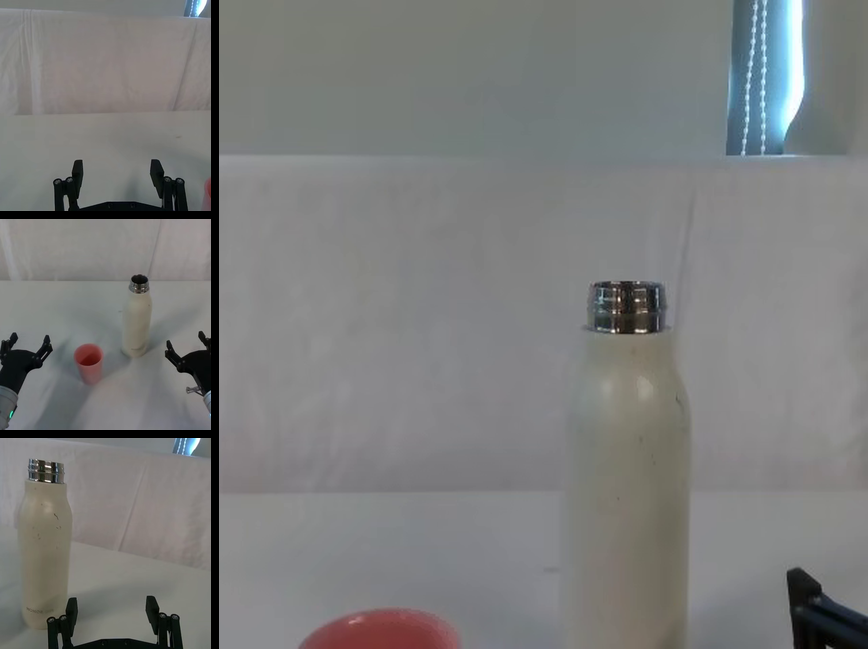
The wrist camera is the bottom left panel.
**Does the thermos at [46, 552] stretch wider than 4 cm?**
yes

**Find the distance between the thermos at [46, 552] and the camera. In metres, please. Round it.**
It's about 0.21 m away.

